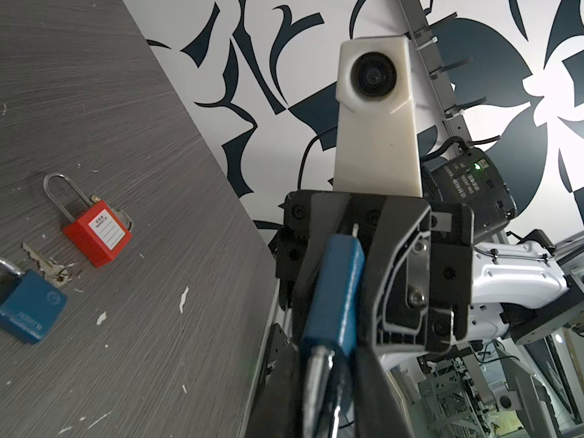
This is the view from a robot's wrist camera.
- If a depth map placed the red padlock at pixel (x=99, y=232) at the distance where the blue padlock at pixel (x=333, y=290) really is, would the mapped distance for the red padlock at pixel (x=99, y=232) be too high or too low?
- Too low.
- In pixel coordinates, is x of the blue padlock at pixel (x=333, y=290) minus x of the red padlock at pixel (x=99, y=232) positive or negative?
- Positive.
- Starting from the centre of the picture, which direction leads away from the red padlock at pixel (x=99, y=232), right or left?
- Right.
